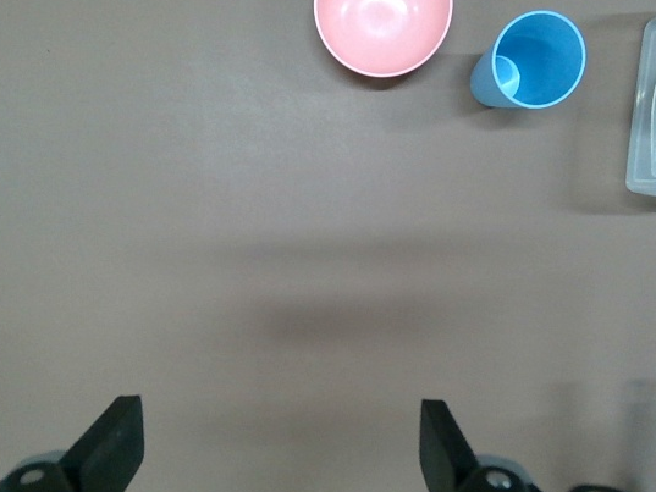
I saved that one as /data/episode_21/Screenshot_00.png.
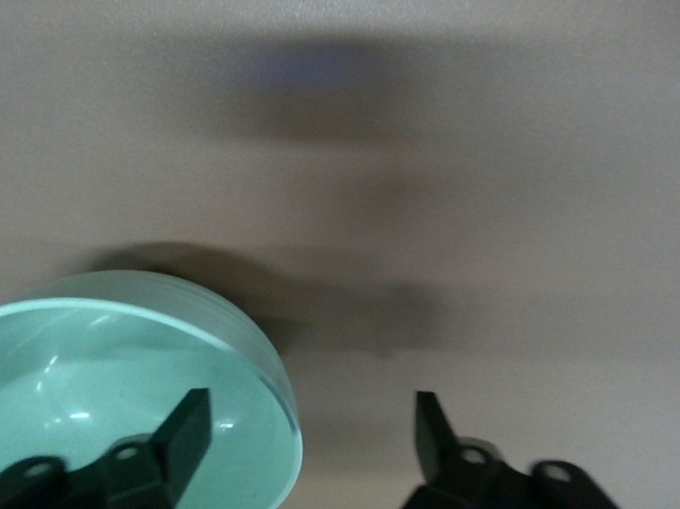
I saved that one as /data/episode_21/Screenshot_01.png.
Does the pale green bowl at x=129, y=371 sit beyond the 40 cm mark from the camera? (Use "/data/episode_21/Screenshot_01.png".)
Nope
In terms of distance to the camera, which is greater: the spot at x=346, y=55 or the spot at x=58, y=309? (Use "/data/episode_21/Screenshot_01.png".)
The spot at x=58, y=309, I'd say.
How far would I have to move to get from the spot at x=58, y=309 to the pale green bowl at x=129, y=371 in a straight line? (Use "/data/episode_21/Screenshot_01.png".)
Around 4.3 cm.
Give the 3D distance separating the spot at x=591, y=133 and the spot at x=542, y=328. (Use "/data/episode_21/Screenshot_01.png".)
It's about 9.2 cm.
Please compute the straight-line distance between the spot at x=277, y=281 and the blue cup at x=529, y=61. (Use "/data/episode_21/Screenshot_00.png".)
roughly 35.9 cm
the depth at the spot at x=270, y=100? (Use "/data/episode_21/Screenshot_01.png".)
Roughly 14.8 cm from the viewpoint.
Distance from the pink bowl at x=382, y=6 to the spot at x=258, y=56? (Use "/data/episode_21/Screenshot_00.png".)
It comes to 14.2 cm.
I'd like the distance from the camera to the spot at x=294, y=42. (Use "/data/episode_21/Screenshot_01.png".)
14.0 cm from the camera.
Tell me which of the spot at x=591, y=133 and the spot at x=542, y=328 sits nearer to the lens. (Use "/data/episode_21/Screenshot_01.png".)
The spot at x=591, y=133, by the look of it.
